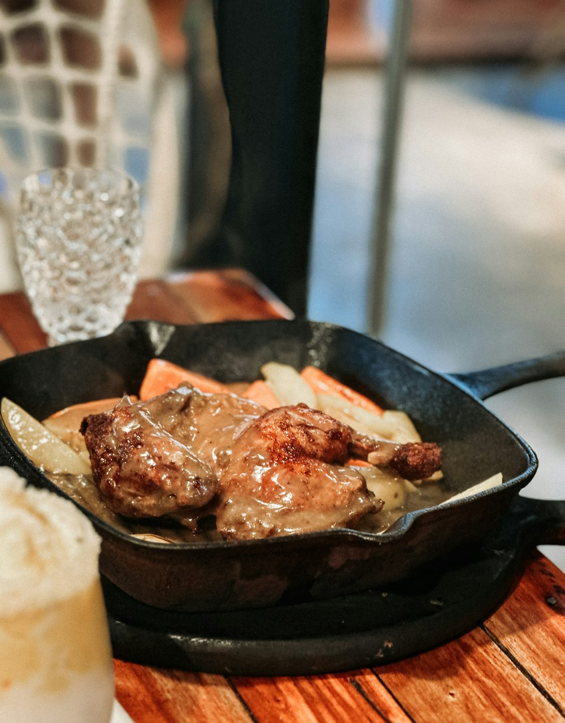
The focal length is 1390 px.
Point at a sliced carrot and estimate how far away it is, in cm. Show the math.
Position in the image: (174, 377)
Edge pixels: (143, 378), (228, 386)
Apparent size = √((228 - 143)² + (386 - 378)²) = 85 px
True size ≈ 4.8 cm
Depth = focal length × true size / apparent size = 1390 × 4.8 / 85 = 78.5 cm
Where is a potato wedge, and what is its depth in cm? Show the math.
Position in the image: (370, 420)
Edge pixels: (318, 402), (420, 437)
Apparent size = √((420 - 318)² + (437 - 402)²) = 108 px
True size ≈ 6.0 cm
Depth = focal length × true size / apparent size = 1390 × 6.0 / 108 = 77.2 cm
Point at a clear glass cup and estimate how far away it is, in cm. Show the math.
Position in the image: (79, 249)
Edge pixels: (77, 339), (81, 167)
Apparent size = √((81 - 77)² + (339 - 167)²) = 172 px
True size ≈ 10.9 cm
Depth = focal length × true size / apparent size = 1390 × 10.9 / 172 = 88.1 cm
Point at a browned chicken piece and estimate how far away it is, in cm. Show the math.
Position in the image: (237, 463)
Edge pixels: (90, 451), (430, 468)
Apparent size = √((430 - 90)² + (468 - 451)²) = 340 px
True size ≈ 16.3 cm
Depth = focal length × true size / apparent size = 1390 × 16.3 / 340 = 66.6 cm
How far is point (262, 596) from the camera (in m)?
0.63
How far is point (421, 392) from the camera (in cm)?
78.0
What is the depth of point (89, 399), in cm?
78.7
